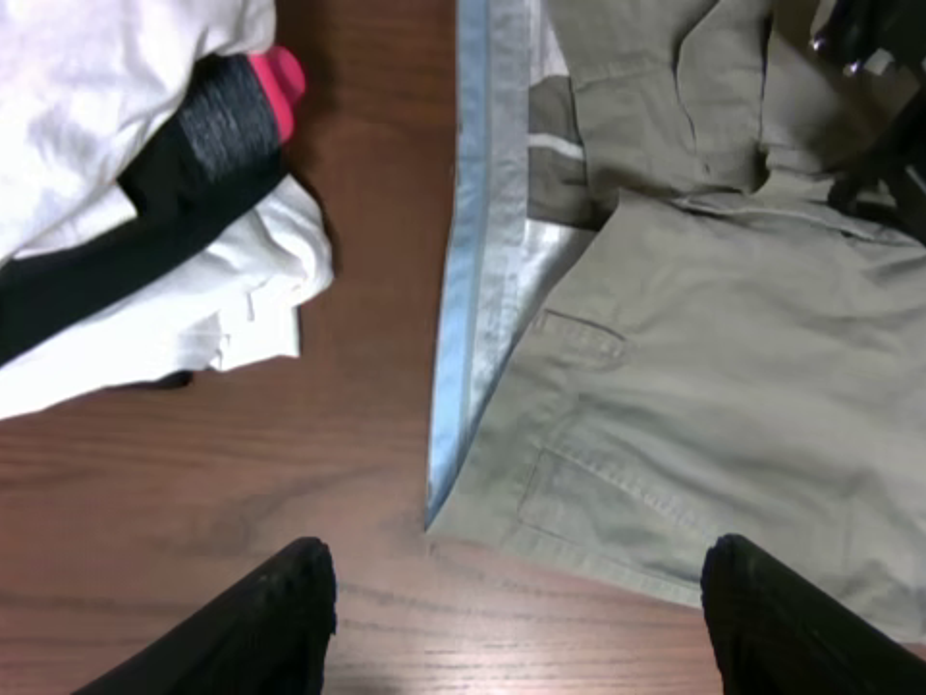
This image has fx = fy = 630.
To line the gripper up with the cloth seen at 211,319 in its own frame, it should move 14.7 centimeters left and 4.6 centimeters down.
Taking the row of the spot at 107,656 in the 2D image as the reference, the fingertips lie above it.
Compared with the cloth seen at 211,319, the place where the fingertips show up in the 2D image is lower.
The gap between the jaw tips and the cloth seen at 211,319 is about 25.2 centimeters.
